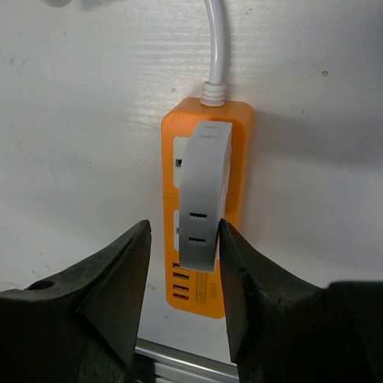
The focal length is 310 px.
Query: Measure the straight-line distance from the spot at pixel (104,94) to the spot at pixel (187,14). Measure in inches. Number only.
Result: 3.0
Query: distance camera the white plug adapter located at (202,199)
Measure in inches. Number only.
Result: 5.3
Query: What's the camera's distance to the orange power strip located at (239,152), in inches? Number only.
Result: 6.6
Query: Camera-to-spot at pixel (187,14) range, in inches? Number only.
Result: 6.8
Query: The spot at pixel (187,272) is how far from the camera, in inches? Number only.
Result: 8.8
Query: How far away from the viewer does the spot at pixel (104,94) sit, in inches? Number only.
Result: 8.3
